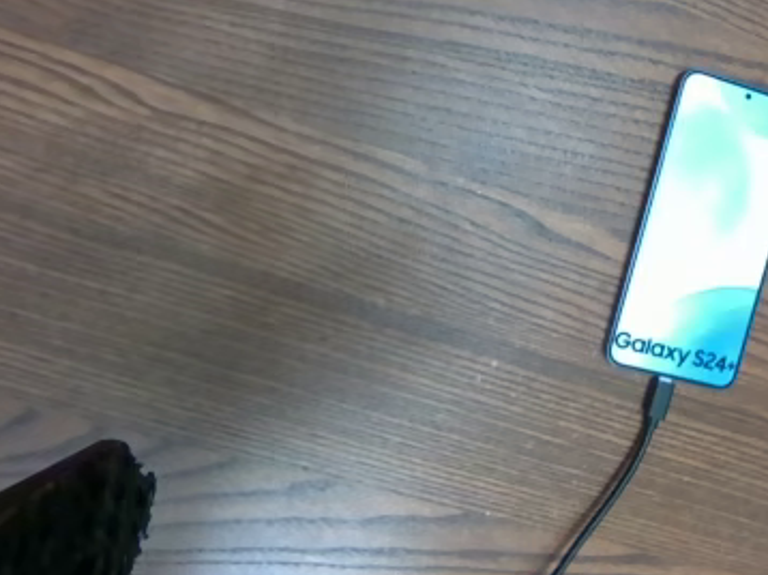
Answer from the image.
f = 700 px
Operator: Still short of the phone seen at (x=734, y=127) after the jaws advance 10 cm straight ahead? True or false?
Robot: True.
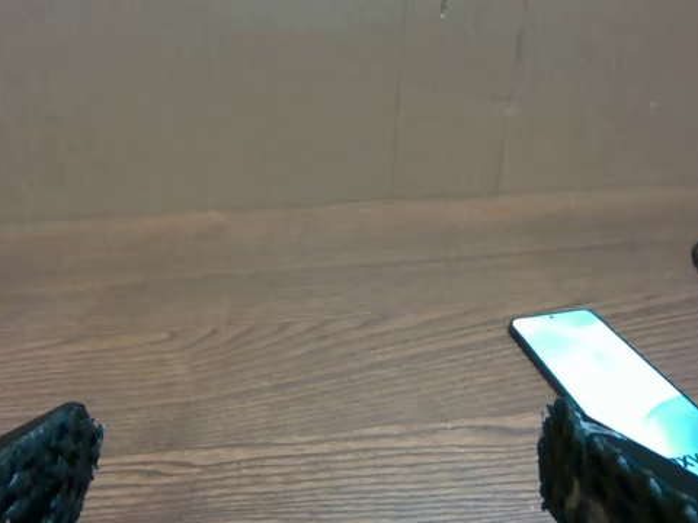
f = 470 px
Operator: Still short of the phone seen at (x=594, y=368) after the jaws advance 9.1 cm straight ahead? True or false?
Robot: True.
